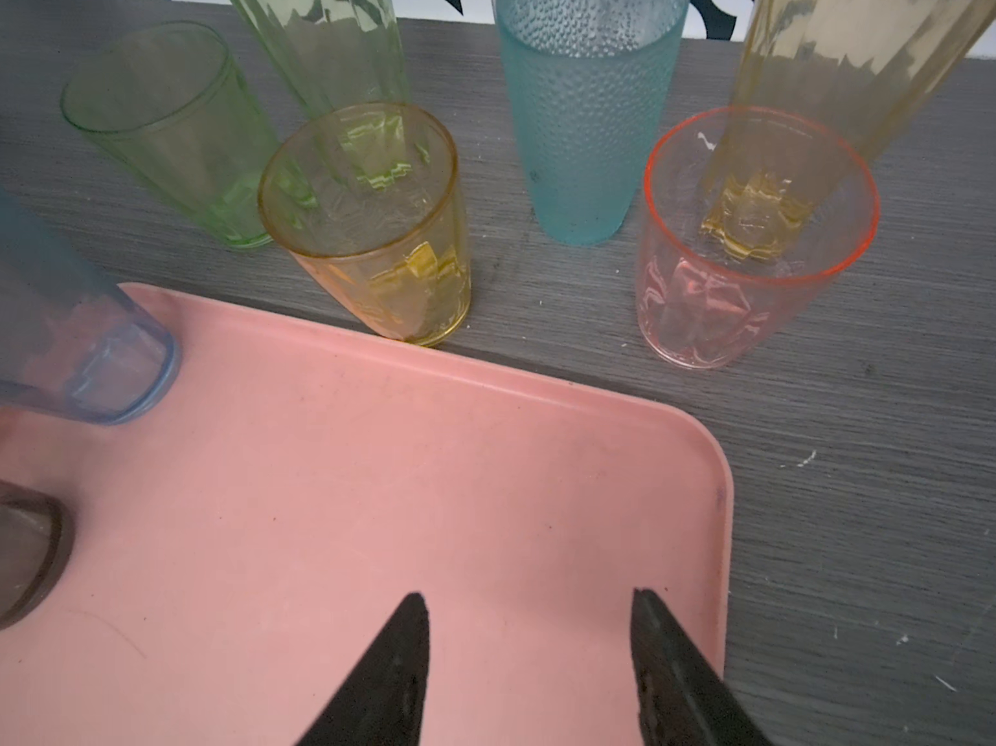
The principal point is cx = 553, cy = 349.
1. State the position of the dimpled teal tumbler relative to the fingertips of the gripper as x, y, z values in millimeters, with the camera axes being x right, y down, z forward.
(29, -203, 116)
